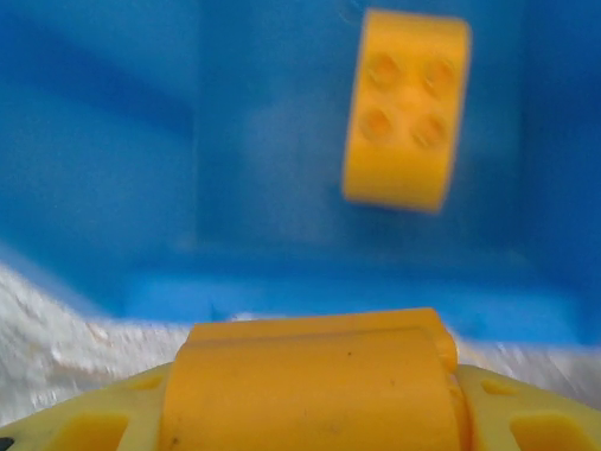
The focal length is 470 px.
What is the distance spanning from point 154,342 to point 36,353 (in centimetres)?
5.4

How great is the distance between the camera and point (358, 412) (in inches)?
2.46

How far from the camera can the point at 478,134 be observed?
0.566ft

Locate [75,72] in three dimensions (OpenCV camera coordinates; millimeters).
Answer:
(-53, -36, 109)

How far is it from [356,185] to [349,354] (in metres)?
0.09

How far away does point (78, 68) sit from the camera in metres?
0.11

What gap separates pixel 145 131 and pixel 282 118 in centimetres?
5.7

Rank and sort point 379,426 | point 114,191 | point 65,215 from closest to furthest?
1. point 379,426
2. point 65,215
3. point 114,191

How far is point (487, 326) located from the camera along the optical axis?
0.404 feet

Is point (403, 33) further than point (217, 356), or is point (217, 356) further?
point (403, 33)

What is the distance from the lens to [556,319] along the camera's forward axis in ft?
0.40

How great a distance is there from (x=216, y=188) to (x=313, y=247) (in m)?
0.04

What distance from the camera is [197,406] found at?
0.06 metres

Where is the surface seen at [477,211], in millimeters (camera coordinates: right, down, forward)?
(67, -5, 175)

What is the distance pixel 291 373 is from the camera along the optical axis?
0.218 ft

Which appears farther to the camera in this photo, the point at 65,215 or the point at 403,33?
the point at 403,33

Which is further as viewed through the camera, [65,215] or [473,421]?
[65,215]

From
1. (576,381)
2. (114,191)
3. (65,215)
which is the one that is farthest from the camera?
(576,381)

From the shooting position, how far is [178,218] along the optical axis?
6.82 inches

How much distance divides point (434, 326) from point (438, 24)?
101 millimetres

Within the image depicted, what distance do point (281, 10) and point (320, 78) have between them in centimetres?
3.1

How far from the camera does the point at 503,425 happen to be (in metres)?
0.07

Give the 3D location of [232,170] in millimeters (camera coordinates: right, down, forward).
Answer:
(-27, -22, 185)
